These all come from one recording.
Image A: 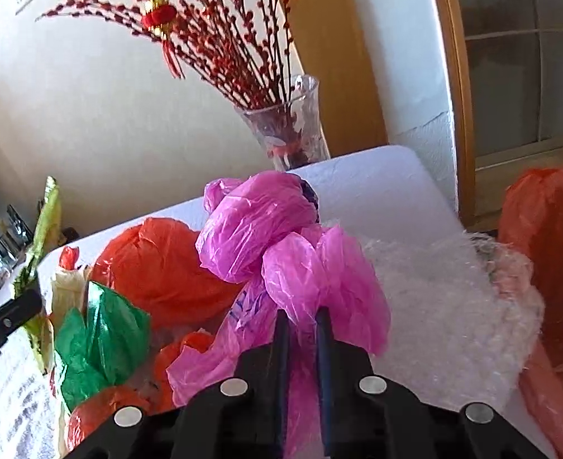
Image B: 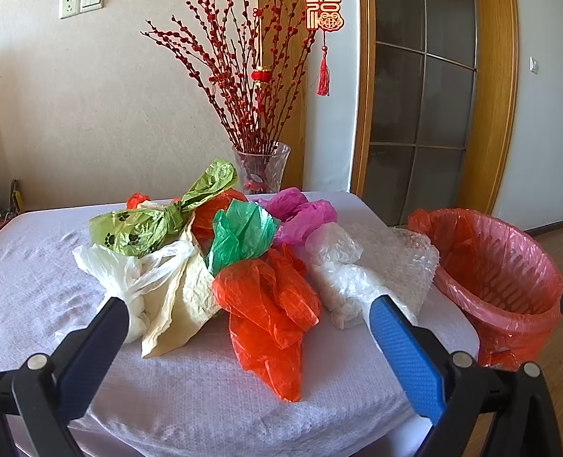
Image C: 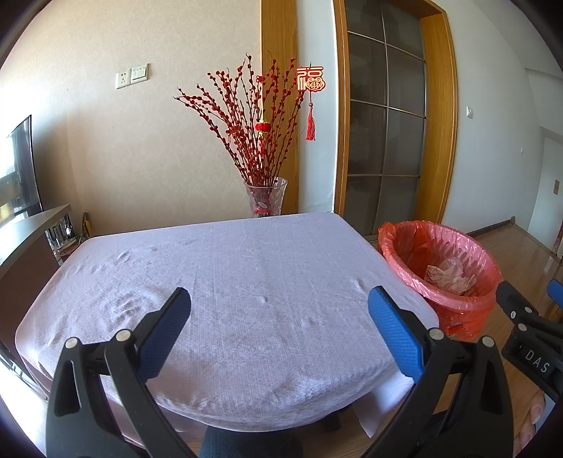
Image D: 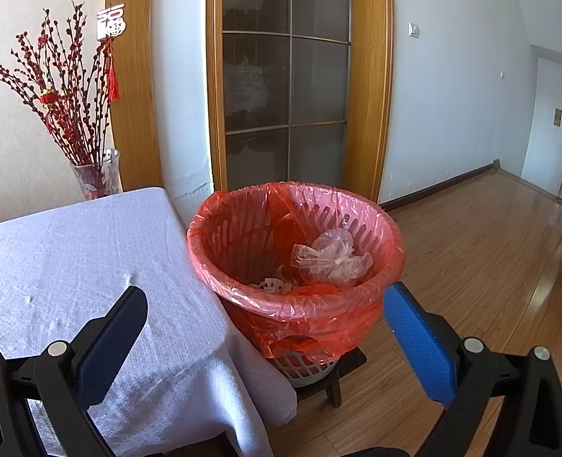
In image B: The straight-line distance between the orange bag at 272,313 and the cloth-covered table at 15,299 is 31.4cm.
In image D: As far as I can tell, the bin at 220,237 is 41.4cm from the camera.
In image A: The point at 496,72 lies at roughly 98.6cm from the camera.
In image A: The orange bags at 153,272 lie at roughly 22.0cm from the camera.
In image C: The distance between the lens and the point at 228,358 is 19.4cm.
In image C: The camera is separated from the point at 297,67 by 75.2cm.
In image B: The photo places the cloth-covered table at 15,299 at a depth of 23.7cm.
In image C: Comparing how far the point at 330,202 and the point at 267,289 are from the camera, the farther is the point at 330,202.
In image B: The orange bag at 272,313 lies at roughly 22.6cm from the camera.
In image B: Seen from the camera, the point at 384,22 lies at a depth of 106.3cm.
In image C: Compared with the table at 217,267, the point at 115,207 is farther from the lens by 52.8cm.
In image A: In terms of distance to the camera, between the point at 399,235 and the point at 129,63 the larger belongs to the point at 129,63.
